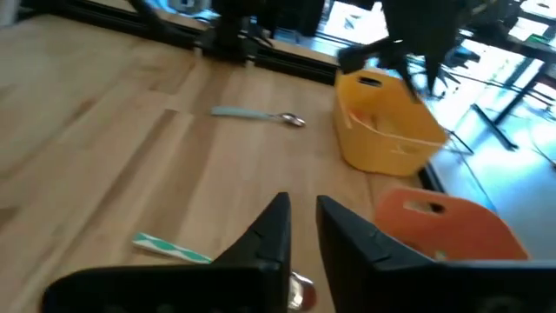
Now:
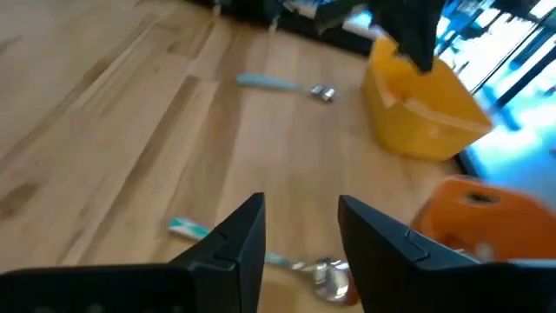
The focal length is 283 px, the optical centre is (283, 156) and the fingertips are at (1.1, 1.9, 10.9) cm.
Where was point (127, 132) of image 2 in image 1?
[105, 160]
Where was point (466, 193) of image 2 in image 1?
[413, 200]
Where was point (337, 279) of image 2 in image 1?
[295, 288]
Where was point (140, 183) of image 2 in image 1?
[112, 204]
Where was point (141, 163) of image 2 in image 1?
[115, 186]
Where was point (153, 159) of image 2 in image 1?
[127, 182]
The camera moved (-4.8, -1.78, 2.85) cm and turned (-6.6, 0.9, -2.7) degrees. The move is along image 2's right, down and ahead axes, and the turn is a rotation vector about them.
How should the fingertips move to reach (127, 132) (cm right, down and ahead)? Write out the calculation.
In image 1: (105, 160)
Lens distortion: small
Corrected for the turn = (105, 160) rotated by (6.6, -0.9, 2.7) degrees = (98, 119)
Disparity in x = 98 - 127 = -29 px
Pixels from centre = 98 - 283 = -185 px
Depth = (focal length * move right - pixels from centre * move ahead) / disparity = (283 * (-4.8) - (-185) * 2.85) / (-29) = (-1358.4 - (-527.25)) / (-29) = -831.15 / (-29) = 28.7 cm
Right of the camera: about -16.0 cm
Down from the camera: about -2.4 cm
From the fingertips = (right, down, depth) - fingertips = (-16.0, -2.4, 28.7) - (1.1, 1.9, 10.9) = (-17.1, -4.3, 17.8) cm
Is that point where the fingertips would close? no
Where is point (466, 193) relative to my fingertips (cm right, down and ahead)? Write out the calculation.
In image 1: (413, 200)
Lens distortion: small
Corrected for the turn = (413, 200) rotated by (6.6, -0.9, 2.7) degrees = (405, 173)
Disparity in x = 405 - 466 = -61 px
Pixels from centre = 405 - 283 = 122 px
Depth = (focal length * move right - pixels from centre * move ahead) / disparity = (283 * (-4.8) - 122 * 2.85) / (-61) = (-1358.4 - 347.7) / (-61) = -1706.1 / (-61) = 28.0 cm
Right of the camera: about 18.4 cm
Down from the camera: about 3.7 cm
From the fingertips = (right, down, depth) - fingertips = (18.4, 3.7, 28.0) - (1.1, 1.9, 10.9) = (17.3, 1.8, 17.1) cm
Is that point where the fingertips would close? no
